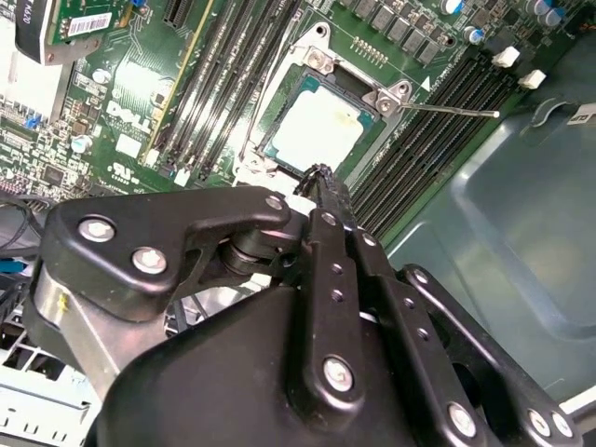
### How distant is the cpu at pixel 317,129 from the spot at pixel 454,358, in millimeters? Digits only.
145

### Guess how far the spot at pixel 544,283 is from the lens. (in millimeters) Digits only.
154

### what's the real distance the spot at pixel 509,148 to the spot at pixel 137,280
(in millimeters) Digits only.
219

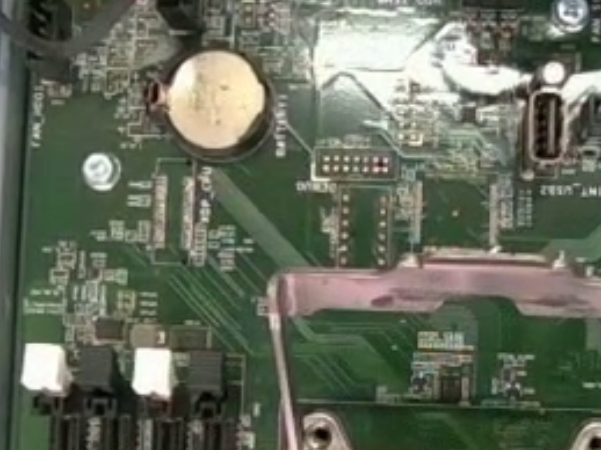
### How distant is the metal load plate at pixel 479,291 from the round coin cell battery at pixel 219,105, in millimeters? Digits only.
63

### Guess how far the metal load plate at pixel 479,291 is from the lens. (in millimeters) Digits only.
179

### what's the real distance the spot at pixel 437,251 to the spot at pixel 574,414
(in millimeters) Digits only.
43

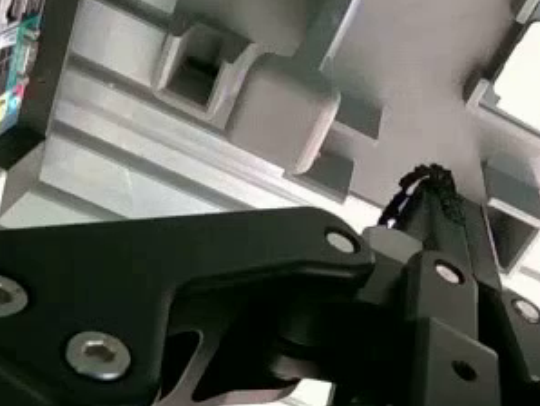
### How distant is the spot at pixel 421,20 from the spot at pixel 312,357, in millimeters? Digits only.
261

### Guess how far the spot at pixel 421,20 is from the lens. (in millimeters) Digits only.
340

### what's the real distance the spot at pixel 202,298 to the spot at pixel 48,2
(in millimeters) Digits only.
295

